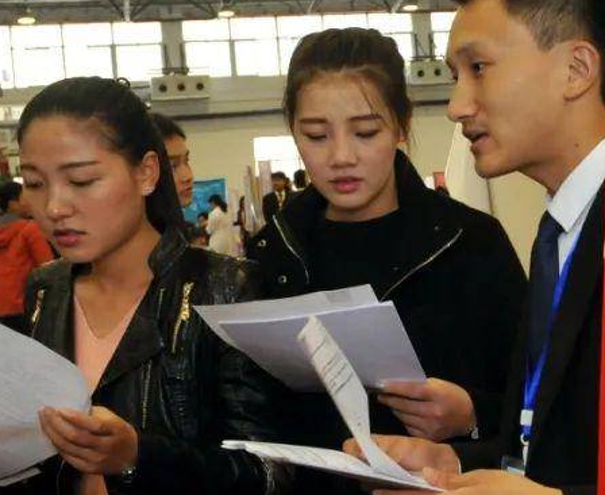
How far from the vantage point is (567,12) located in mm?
1328

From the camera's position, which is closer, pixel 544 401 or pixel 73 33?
pixel 544 401

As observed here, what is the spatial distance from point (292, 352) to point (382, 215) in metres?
0.55

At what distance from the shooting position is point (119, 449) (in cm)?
135

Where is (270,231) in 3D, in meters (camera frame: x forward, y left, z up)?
(1.93, 0.05, 0.03)

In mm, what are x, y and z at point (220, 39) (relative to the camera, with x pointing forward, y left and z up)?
(20904, 1537, 3963)

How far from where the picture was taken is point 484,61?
135 centimetres

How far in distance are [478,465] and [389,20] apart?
20216 millimetres

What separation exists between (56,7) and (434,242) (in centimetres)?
1964

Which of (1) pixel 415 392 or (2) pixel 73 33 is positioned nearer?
(1) pixel 415 392

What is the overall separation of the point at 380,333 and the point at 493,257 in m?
0.52

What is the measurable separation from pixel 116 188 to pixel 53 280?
9.1 inches

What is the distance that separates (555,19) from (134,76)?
65.3 feet

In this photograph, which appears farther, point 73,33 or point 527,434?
point 73,33

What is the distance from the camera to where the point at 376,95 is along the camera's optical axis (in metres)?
1.76

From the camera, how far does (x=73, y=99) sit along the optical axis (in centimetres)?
160

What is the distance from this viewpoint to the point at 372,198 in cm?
179

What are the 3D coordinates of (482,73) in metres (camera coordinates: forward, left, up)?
(1.36, -0.23, 0.22)

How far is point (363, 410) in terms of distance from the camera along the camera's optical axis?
111cm

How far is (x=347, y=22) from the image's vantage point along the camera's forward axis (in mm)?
20191

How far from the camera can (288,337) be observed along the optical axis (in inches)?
50.0

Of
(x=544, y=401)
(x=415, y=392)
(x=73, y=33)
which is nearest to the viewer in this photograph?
(x=544, y=401)

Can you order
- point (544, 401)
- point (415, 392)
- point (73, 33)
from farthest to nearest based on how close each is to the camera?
point (73, 33)
point (415, 392)
point (544, 401)
